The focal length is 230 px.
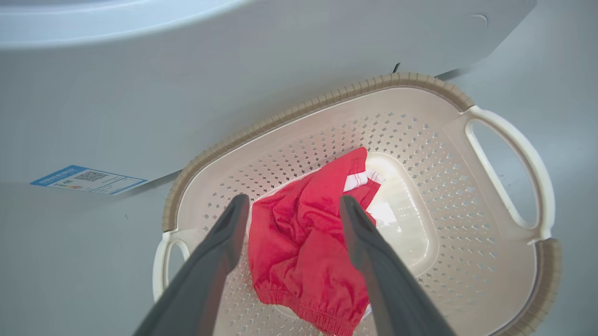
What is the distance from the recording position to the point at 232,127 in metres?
0.251

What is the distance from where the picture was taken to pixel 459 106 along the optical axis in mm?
172

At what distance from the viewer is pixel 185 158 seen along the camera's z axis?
0.274 metres

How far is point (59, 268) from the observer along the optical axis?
0.882ft

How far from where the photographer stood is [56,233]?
276 millimetres

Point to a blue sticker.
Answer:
(88,179)

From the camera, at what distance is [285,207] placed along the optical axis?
24.9 centimetres

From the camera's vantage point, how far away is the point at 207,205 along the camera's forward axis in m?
0.222

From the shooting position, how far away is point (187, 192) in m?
0.199
